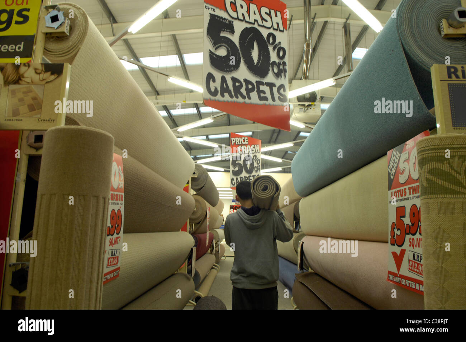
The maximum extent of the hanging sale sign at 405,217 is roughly 74.2 centimeters.
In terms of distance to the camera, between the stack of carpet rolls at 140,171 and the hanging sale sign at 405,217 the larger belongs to the stack of carpet rolls.
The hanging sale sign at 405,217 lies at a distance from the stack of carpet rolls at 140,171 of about 164.9 centimeters.
